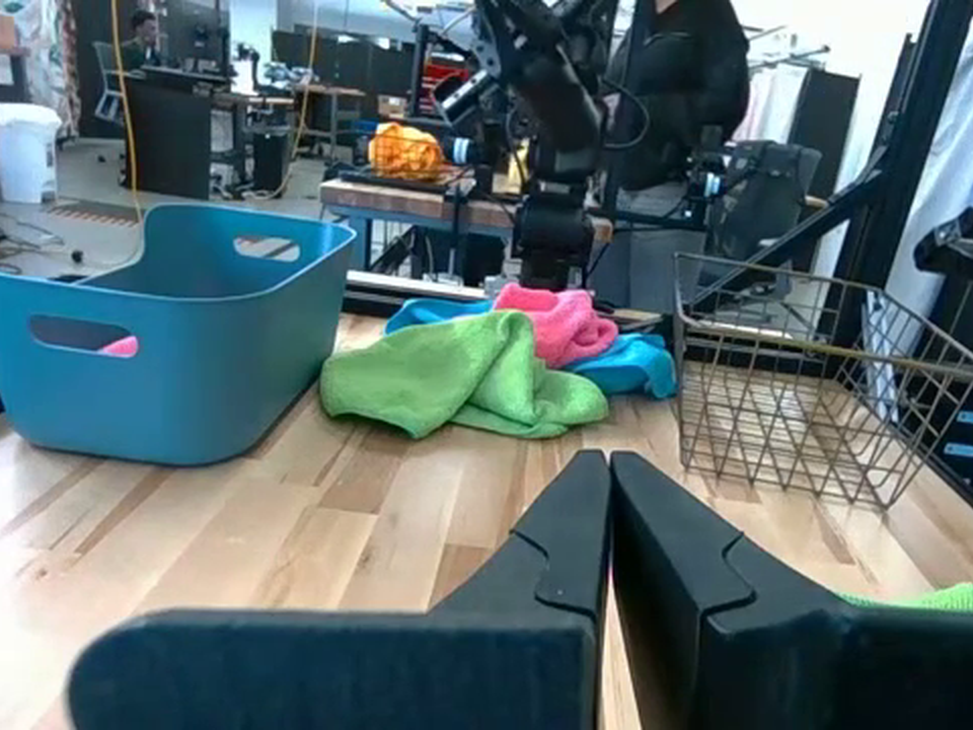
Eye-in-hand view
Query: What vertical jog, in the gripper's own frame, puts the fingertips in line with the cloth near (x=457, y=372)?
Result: down 12.3 cm
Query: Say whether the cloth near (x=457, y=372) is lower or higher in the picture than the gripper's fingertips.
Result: higher
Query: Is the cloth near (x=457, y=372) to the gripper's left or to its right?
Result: left
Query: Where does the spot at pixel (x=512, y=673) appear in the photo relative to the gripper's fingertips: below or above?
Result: below
